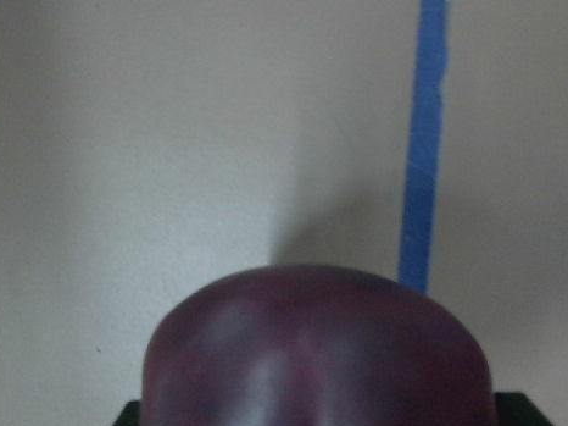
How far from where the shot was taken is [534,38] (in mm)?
165

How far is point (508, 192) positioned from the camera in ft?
0.571

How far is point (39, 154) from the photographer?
20.4 cm

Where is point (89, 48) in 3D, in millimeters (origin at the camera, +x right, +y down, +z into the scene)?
(-67, -57, 193)

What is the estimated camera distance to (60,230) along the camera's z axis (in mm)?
208

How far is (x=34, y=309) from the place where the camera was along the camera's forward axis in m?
0.216

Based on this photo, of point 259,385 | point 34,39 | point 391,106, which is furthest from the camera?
point 34,39

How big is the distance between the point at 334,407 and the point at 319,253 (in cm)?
6.7

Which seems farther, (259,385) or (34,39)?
(34,39)

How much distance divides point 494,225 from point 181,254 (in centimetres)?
10.6

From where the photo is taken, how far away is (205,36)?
0.605ft

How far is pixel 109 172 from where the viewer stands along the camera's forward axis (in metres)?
0.200

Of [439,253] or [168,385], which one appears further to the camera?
[439,253]

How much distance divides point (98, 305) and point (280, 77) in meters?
0.108

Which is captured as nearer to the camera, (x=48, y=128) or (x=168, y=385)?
(x=168, y=385)

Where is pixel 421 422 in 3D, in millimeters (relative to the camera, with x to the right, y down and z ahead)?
(31, 48, 130)

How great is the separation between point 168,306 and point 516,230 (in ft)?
0.397

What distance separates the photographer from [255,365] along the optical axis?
133 mm

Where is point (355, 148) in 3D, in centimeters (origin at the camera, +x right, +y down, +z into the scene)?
(2.3, -2.1, 18.1)

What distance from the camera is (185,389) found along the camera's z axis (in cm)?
13.2

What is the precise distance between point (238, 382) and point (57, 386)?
120 mm

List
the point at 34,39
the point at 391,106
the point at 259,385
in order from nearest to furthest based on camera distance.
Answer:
the point at 259,385, the point at 391,106, the point at 34,39

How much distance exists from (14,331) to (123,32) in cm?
12.2
